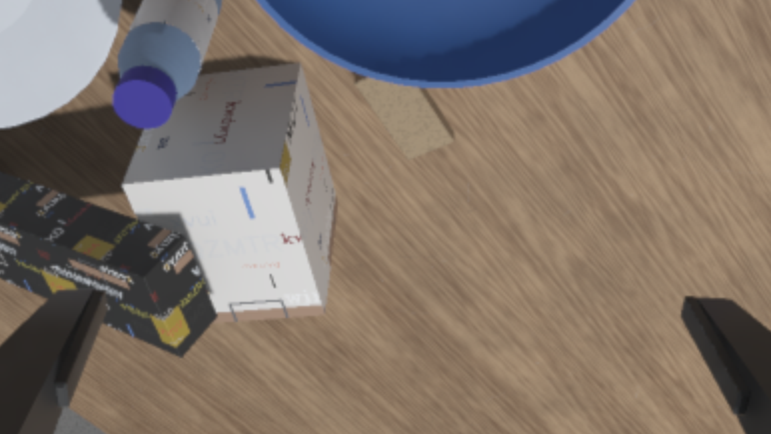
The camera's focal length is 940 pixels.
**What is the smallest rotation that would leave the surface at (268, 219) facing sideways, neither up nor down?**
Roughly 90 deg

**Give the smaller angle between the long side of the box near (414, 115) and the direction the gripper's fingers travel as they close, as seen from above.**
Roughly 58 deg

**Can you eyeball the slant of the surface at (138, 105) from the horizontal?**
Roughly 0 deg

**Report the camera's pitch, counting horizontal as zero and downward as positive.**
Roughly 47 deg

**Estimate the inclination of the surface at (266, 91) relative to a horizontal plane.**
Roughly 90 deg

